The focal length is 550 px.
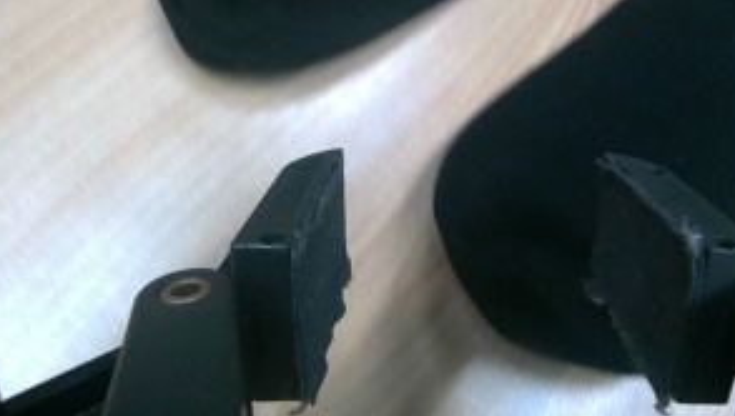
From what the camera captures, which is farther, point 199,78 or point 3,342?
point 199,78

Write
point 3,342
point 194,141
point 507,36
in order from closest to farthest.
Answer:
point 3,342 → point 194,141 → point 507,36

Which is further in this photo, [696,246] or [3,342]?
[3,342]

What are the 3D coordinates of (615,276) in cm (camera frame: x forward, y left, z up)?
(9.3, -4.4, -1.2)

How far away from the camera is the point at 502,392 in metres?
0.13

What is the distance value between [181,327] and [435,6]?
0.462 ft

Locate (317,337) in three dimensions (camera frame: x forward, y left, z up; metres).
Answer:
(0.086, 0.007, -0.020)

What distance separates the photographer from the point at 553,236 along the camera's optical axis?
143 millimetres

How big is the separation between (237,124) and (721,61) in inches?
6.21

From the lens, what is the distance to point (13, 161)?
0.14 metres

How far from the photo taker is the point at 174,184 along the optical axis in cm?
14.5

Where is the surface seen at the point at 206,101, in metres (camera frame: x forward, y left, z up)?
(0.154, 0.044, 0.030)

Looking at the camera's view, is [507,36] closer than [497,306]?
No

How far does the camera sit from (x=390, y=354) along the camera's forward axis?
0.432ft

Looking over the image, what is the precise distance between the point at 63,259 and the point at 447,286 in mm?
92

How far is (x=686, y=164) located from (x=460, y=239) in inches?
2.96

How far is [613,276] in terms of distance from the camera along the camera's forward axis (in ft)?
0.31

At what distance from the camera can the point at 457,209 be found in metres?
0.14

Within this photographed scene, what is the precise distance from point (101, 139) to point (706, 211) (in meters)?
0.14

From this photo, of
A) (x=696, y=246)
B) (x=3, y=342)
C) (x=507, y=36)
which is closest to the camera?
(x=696, y=246)

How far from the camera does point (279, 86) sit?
0.16m

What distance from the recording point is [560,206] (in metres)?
0.15
